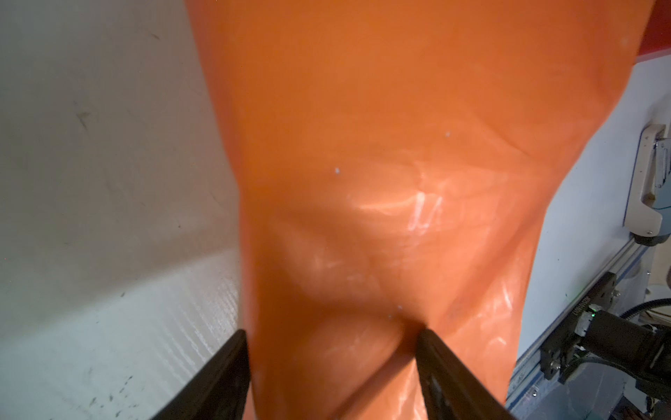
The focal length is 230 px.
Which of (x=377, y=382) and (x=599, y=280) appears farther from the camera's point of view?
(x=599, y=280)

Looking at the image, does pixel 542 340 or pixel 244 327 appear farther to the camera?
pixel 542 340

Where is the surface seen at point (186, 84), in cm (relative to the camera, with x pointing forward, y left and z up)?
(10.4, 6.6, 5.2)

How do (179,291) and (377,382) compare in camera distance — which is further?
(179,291)

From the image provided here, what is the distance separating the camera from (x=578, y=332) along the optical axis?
0.351 meters

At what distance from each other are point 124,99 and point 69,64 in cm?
1.8

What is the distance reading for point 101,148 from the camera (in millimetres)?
97

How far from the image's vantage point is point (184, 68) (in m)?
0.103

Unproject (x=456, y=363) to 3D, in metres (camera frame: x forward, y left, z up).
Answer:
(0.073, -0.038, -0.045)

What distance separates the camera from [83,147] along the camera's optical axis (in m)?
0.094

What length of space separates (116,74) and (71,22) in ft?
0.061

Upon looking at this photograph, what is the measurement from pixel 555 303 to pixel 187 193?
45.8 cm

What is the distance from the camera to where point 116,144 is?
0.098 meters

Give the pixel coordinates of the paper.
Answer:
(399,146)

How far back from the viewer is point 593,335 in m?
0.340

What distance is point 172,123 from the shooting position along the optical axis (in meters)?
0.105

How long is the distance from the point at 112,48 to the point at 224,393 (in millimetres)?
127

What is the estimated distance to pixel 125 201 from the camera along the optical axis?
0.104 m
